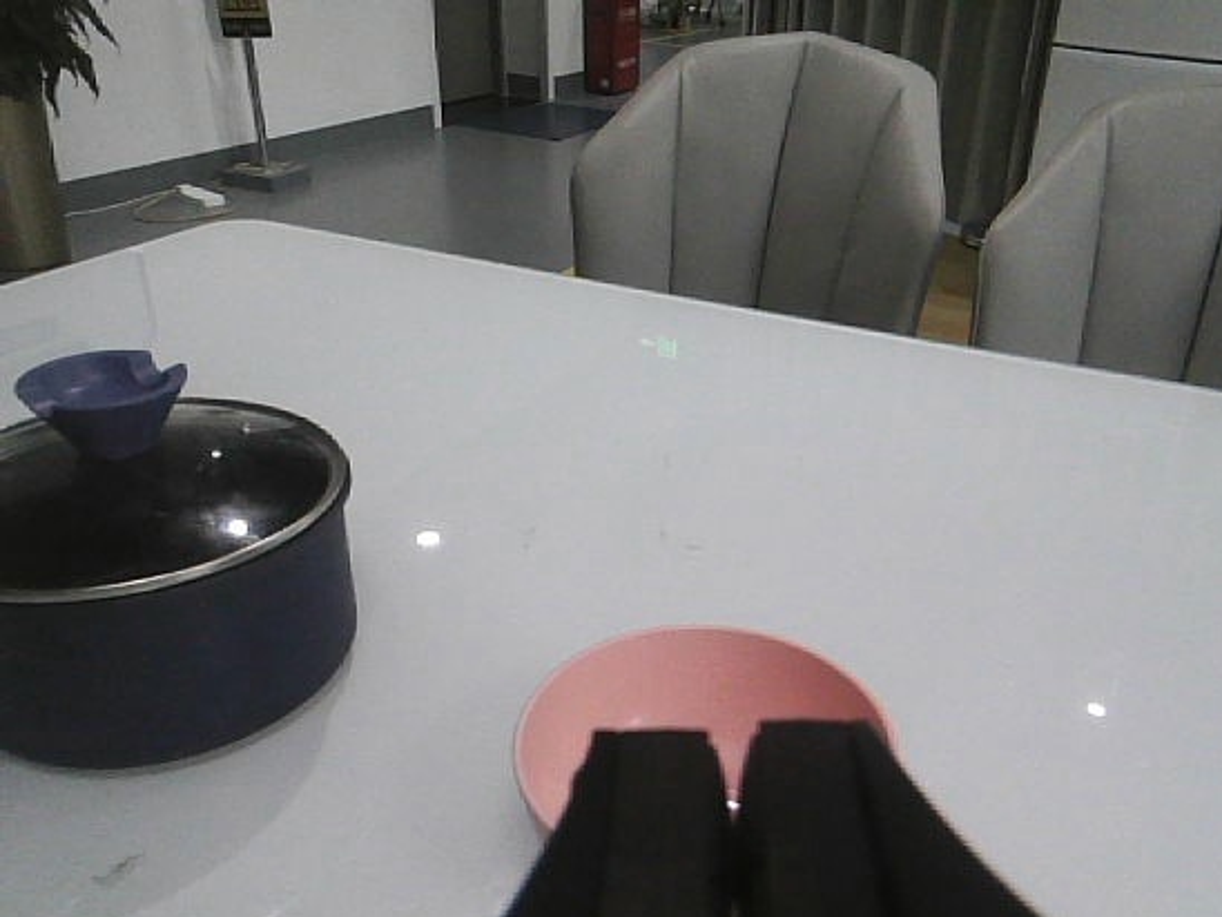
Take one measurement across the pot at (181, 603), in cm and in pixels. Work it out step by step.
Real span ≈ 15.9 cm
Edges: (178, 367), (178, 757)
Apparent span = 757 - 367 = 390 px
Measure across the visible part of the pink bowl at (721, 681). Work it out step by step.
Real span ≈ 13.1 cm
Edges: (516, 741), (864, 687)
Apparent span = sqrt((864 - 516)^2 + (741 - 687)^2) = 352 px
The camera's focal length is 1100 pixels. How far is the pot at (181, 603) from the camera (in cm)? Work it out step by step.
Distance from the camera = focal length * real span / apparent span = 1100 * 15.9 / 390 = 44.8 cm
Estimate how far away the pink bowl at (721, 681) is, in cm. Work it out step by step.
Distance from the camera = focal length * real span / apparent span = 1100 * 13.1 / 352 = 40.9 cm
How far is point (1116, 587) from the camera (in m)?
0.592
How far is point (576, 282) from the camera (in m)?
1.003
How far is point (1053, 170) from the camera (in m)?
1.188
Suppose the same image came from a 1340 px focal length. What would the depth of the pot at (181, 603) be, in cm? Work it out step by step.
Distance from the camera = focal length * real span / apparent span = 1340 * 15.9 / 390 = 54.6 cm
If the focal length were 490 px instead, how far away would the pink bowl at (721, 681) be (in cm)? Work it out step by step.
Distance from the camera = focal length * real span / apparent span = 490 * 13.1 / 352 = 18.2 cm
